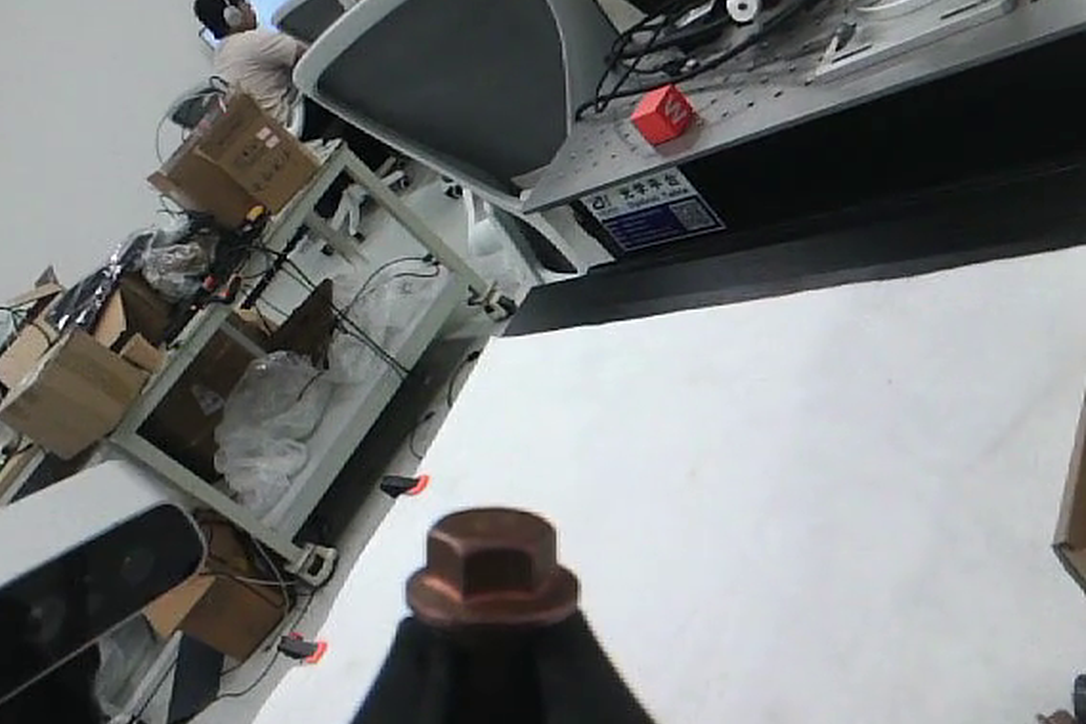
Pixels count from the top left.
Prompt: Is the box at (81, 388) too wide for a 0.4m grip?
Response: no

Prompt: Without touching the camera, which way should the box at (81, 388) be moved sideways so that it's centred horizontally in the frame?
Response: right

